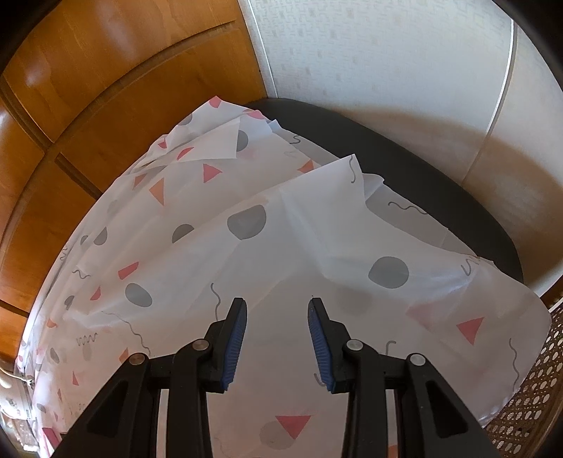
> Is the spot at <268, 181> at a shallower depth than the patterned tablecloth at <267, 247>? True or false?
false
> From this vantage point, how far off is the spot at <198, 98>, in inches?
About 11.7 inches from the camera.
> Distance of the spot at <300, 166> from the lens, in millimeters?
Its depth is about 240 millimeters.
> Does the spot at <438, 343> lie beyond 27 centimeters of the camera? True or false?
false
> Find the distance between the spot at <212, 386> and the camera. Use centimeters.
It's 6.2 centimeters away.
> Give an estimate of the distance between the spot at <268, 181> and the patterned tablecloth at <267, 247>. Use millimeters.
Approximately 103 millimeters.
